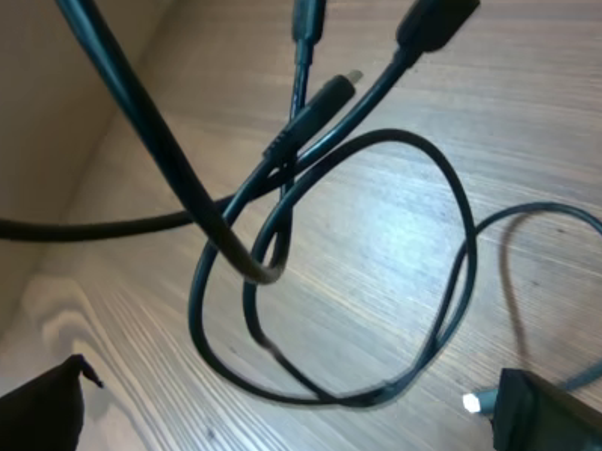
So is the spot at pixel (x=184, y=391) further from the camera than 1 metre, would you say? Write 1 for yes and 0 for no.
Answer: 0
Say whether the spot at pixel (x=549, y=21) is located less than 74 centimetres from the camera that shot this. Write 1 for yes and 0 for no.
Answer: 1
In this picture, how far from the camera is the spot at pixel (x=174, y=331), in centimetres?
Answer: Close to 53.9 centimetres.
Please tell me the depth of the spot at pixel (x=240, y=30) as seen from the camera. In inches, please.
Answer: The depth is 25.3 inches.
